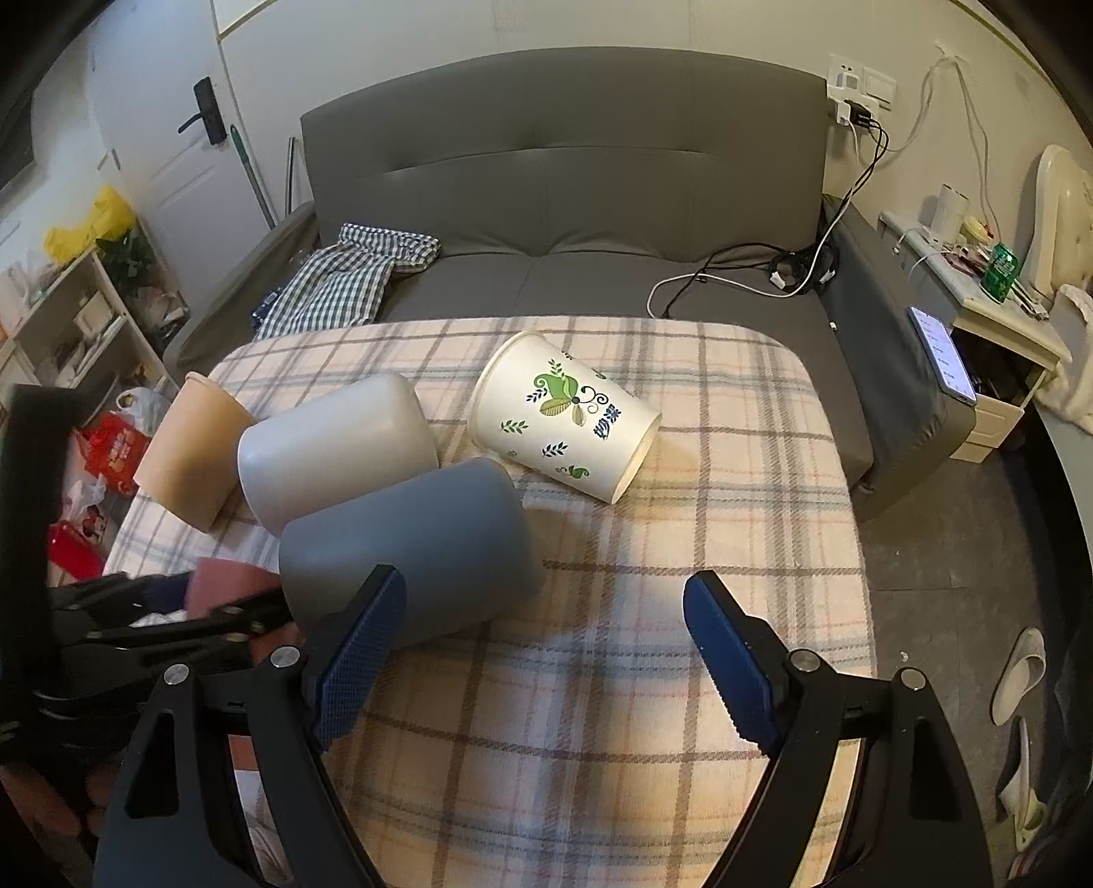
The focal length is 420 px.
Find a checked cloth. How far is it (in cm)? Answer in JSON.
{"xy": [563, 741], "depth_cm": 15.4}
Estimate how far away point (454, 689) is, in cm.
17.3
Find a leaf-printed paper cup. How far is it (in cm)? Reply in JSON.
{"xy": [552, 414], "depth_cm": 19.3}
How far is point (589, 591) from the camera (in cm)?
19.7
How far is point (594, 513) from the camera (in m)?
0.223
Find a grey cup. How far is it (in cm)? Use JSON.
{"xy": [453, 529], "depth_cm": 15.2}
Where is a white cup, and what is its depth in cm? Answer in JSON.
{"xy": [358, 439], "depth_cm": 19.2}
